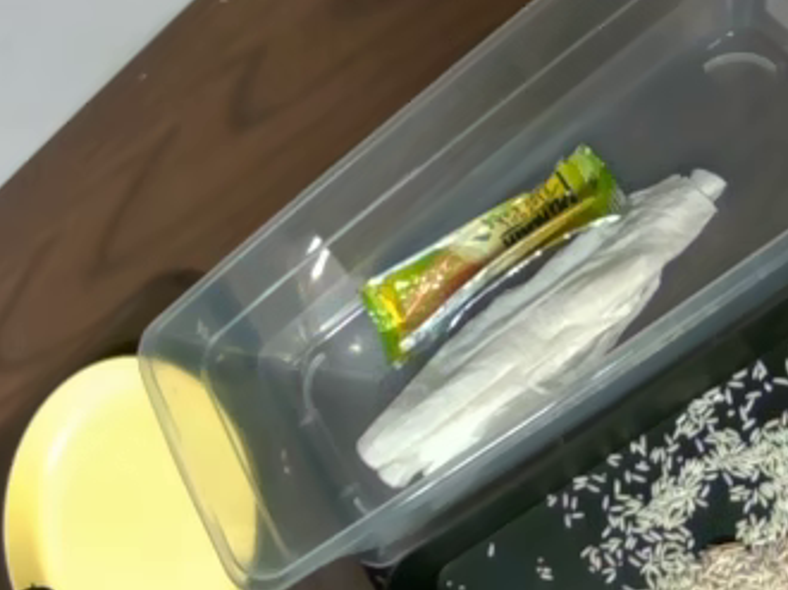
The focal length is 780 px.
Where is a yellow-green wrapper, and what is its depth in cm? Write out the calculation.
Location: (579, 197)
Edges: (377, 326), (606, 164)
Span in the image = sqrt((606 - 377)**2 + (326 - 164)**2) = 281 px
Real span ~ 13.2 cm
Depth = focal length * real span / span in the image = 780 * 13.2 / 281 = 36.6 cm
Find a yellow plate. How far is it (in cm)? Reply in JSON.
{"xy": [106, 538], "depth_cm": 46.3}
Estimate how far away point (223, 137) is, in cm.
46.3
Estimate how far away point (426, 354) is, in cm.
39.4
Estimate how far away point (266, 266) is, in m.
0.337
